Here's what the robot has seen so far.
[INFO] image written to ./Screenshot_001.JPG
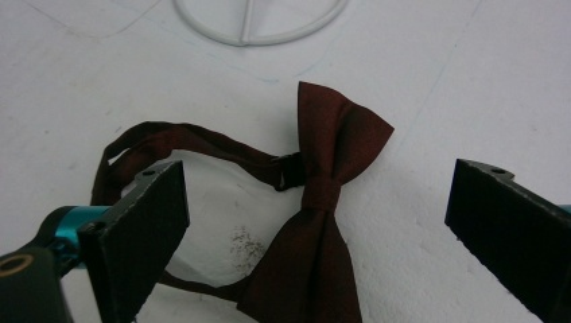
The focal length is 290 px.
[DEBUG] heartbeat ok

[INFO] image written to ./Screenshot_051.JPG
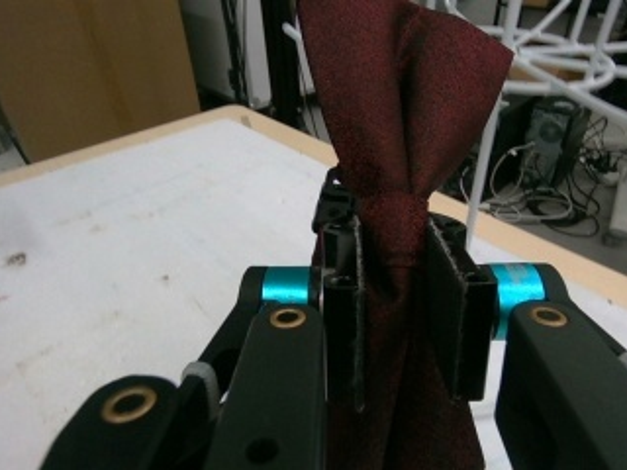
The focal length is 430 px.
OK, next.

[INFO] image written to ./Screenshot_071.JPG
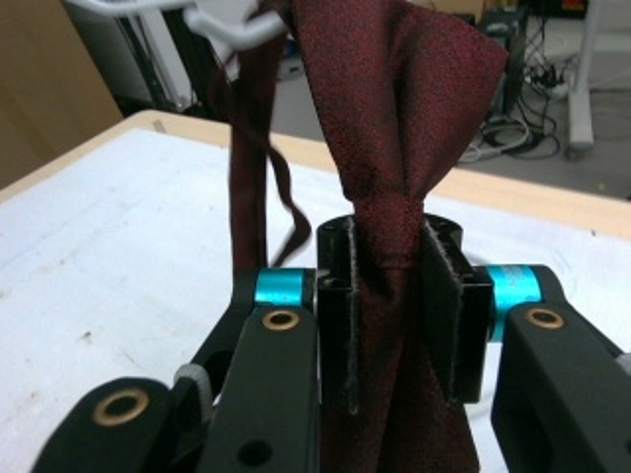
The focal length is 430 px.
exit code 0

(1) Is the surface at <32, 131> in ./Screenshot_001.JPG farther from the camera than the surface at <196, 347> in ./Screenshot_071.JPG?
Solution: no
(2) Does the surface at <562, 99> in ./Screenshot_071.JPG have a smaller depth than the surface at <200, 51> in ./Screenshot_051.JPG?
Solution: yes
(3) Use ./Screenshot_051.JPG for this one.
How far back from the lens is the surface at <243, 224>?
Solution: 451 millimetres
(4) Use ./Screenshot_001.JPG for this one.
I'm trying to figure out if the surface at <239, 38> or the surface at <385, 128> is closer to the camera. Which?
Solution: the surface at <385, 128>
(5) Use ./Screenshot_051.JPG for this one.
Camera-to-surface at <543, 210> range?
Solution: 1550 millimetres
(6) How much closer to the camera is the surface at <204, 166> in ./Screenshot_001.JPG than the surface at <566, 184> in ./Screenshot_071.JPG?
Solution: 1119 millimetres
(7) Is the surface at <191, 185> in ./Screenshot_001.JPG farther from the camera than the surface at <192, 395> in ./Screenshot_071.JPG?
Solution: yes
